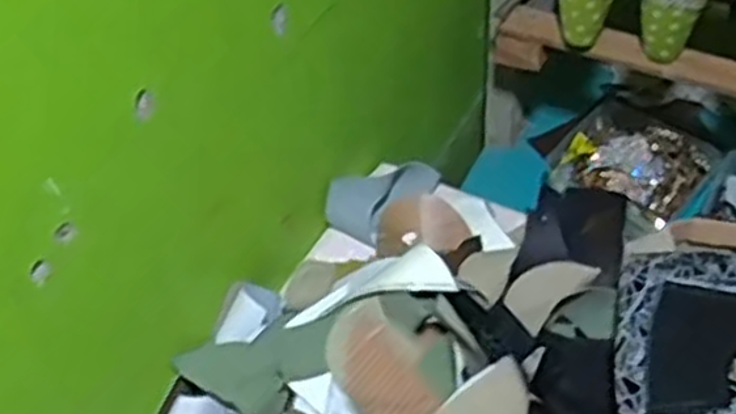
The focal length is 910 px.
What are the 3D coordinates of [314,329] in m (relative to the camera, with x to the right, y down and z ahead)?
(-0.040, 0.094, 0.731)

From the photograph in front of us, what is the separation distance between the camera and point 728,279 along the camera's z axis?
66.5cm

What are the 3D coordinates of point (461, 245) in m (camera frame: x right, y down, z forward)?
(0.087, 0.034, 0.834)

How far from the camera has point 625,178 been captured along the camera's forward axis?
1033 mm

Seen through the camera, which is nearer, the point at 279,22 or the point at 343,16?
the point at 279,22

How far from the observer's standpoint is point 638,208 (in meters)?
1.023

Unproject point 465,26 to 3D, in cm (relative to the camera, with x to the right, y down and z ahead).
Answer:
(12.1, -22.2, 109.6)

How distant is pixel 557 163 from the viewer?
42.41 inches

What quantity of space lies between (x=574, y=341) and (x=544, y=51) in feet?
1.178

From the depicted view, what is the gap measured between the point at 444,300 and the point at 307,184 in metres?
0.208

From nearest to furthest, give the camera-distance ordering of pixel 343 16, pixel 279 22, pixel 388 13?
pixel 279 22 < pixel 343 16 < pixel 388 13

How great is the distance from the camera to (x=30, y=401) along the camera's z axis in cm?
58.6

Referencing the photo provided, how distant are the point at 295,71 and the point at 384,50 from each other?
17.8 centimetres

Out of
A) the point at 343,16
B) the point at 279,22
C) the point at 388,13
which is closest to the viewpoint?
the point at 279,22

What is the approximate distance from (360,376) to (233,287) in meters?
0.155

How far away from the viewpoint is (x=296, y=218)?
0.842 m

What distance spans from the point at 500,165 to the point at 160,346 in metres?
0.599

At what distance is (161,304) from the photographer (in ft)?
2.220

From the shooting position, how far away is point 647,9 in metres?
0.845

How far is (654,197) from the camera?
1.027 metres

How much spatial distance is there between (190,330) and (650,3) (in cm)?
50.9

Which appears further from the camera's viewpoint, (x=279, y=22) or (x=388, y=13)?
(x=388, y=13)

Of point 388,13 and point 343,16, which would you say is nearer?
point 343,16
